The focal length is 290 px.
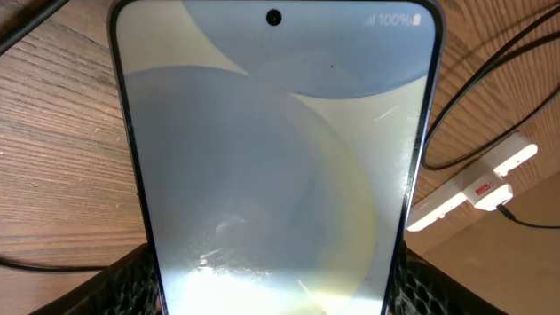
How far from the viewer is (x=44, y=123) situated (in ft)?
0.494

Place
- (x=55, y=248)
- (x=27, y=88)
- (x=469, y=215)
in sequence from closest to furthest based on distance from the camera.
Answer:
(x=27, y=88), (x=55, y=248), (x=469, y=215)

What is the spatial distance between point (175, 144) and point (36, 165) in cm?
15.0

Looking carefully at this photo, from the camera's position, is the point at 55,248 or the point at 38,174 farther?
the point at 55,248

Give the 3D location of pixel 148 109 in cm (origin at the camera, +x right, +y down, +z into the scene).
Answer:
(-3.2, -1.2, 6.9)

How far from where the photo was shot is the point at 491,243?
70.1 centimetres

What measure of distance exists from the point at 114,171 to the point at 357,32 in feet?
0.607

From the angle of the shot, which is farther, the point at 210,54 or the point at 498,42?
the point at 498,42

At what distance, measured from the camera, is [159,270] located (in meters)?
0.087

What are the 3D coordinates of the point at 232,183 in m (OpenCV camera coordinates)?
(-0.012, 0.007, 0.076)

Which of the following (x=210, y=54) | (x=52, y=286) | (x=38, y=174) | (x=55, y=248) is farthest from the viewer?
(x=52, y=286)

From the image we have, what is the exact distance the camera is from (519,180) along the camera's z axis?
58.0cm

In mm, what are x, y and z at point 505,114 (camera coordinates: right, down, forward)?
(264, -51, 334)

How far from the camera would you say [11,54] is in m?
0.124

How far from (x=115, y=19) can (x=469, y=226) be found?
885 millimetres

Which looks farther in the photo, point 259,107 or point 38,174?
point 38,174

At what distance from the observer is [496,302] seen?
26.28 inches

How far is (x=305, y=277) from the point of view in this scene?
0.283 ft

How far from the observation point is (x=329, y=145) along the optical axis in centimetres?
7.2

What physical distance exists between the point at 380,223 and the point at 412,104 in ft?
0.107

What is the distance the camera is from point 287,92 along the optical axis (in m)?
0.067

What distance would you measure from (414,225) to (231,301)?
441 millimetres

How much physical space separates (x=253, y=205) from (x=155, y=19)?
0.164ft
